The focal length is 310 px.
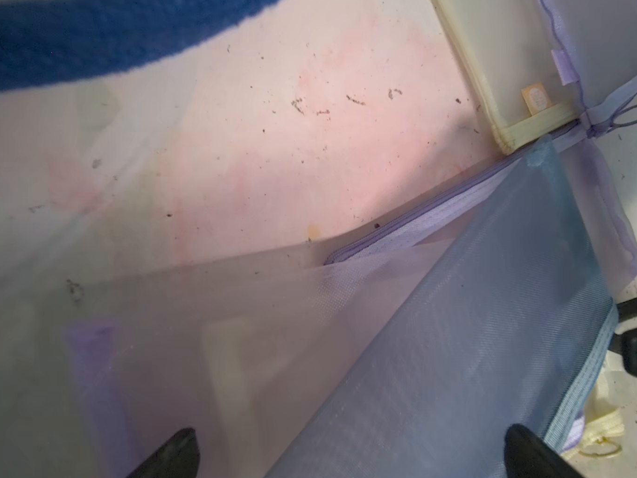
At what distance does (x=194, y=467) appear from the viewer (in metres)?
0.091

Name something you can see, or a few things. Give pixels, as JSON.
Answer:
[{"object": "mesh", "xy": [446, 365]}]

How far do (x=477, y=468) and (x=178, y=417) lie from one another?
13.1cm

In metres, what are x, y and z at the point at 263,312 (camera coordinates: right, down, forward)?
(-0.020, 0.027, 0.124)

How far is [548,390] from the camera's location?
0.154 m

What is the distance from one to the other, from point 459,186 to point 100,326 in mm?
165

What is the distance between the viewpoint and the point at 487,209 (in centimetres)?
16.2

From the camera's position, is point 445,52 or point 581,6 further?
point 581,6

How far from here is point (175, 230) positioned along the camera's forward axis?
11.9 centimetres

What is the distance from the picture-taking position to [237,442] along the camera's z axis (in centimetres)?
11.3

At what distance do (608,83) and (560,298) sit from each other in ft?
0.483

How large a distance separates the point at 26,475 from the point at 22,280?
5.2cm

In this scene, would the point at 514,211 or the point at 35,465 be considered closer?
the point at 35,465

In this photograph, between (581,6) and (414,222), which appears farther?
(581,6)

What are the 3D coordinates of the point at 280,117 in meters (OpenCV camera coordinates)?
(-0.015, -0.048, 0.137)

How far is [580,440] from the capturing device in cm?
17.1

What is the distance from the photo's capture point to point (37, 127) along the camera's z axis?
0.110 m

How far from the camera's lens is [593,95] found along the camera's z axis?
0.617ft
